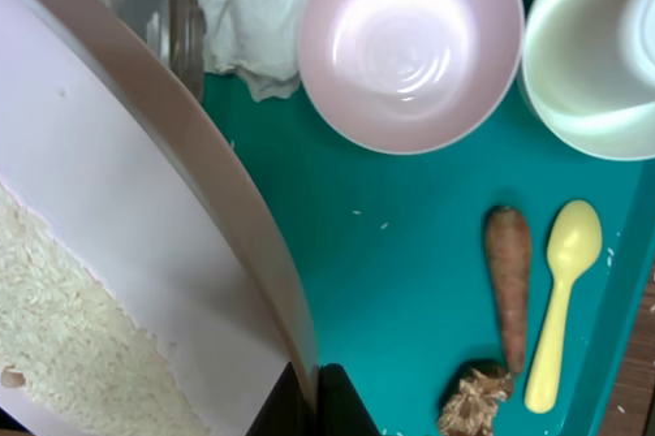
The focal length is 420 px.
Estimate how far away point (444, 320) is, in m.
0.31
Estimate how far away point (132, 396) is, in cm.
14.0
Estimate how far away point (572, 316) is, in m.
0.30
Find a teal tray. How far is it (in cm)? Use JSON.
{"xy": [396, 281], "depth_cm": 30.8}
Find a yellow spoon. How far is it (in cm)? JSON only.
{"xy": [576, 242], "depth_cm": 27.7}
